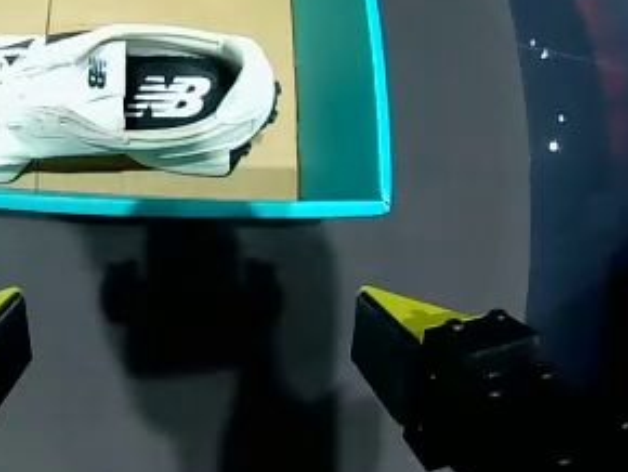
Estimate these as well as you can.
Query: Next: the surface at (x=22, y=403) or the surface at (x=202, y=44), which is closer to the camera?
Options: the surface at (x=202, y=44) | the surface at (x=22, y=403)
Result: the surface at (x=202, y=44)
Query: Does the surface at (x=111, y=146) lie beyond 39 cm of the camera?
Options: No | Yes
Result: No
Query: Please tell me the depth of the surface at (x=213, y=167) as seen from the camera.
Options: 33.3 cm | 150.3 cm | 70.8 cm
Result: 33.3 cm
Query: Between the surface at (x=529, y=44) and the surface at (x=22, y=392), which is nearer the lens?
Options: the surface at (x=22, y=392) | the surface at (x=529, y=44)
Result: the surface at (x=22, y=392)
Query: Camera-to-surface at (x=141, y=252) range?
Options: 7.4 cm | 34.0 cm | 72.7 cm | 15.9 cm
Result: 34.0 cm
